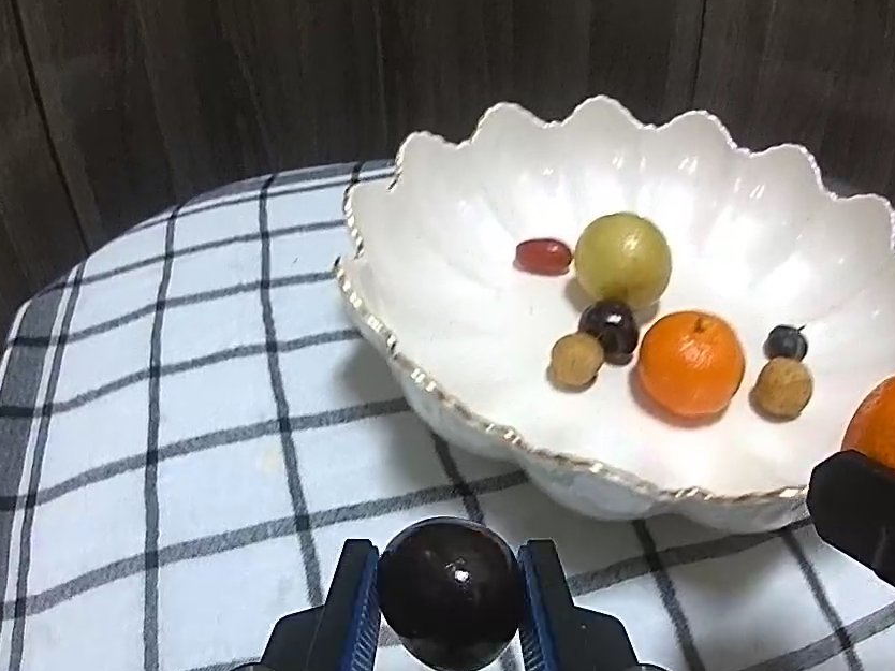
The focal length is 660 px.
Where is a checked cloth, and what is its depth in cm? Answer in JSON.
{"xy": [156, 435], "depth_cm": 27.0}
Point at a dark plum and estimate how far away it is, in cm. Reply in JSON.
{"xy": [451, 593], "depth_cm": 10.4}
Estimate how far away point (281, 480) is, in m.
0.255
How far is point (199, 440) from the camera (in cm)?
26.9
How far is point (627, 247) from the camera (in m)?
0.287
